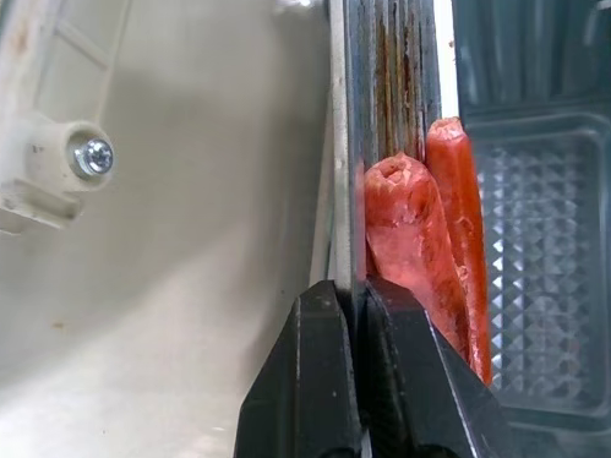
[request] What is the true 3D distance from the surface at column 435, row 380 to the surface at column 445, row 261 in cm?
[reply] In the real scene, the surface at column 435, row 380 and the surface at column 445, row 261 are separated by 5.1 cm, point to point.
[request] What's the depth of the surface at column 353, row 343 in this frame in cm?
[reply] Looking through the camera, the surface at column 353, row 343 is about 8.3 cm away.
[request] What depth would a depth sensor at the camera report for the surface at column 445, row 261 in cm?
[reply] The estimated depth of the surface at column 445, row 261 from the camera is 11.0 cm.
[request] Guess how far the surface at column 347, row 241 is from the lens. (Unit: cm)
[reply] The depth at the surface at column 347, row 241 is 9.2 cm.
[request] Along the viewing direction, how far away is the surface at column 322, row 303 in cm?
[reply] From the lens, the surface at column 322, row 303 is about 8.1 cm away.
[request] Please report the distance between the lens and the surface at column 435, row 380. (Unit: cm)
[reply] The surface at column 435, row 380 sits 6.3 cm from the camera.
